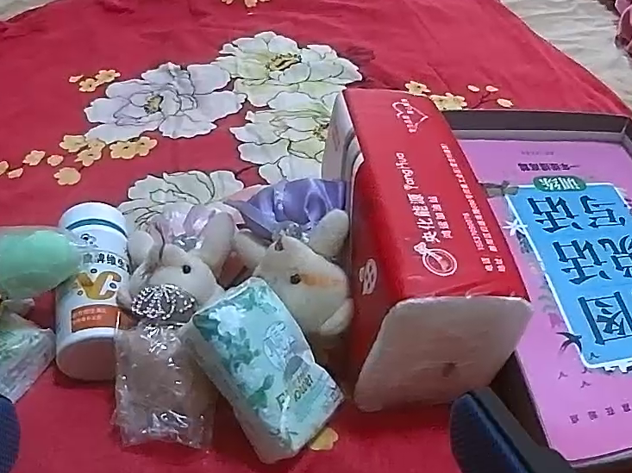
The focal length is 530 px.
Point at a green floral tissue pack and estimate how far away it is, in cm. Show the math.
Position in the image: (250, 345)
Endpoints: (218, 298), (310, 440)
Apparent size = sqrt((310 - 218)^2 + (440 - 298)^2) = 169 px
Actual size ≈ 7.5 cm
Depth = focal length * actual size / apparent size = 530 * 7.5 / 169 = 23.5 cm
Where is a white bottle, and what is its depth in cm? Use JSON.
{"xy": [87, 299], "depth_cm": 27.9}
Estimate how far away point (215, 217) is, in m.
0.309
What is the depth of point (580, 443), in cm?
21.9
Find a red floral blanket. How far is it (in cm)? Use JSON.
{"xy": [197, 84], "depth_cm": 52.3}
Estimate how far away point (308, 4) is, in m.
0.654
